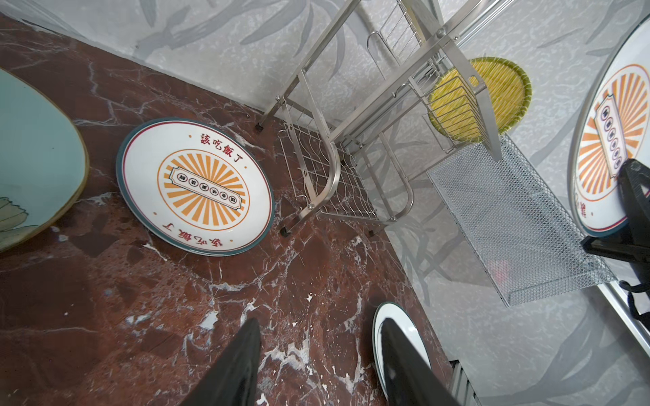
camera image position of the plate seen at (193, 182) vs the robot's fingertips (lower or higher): higher
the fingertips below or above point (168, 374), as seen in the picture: above
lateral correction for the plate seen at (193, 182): left
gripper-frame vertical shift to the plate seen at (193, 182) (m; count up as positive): -0.030
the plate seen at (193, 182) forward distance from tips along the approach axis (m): 0.233
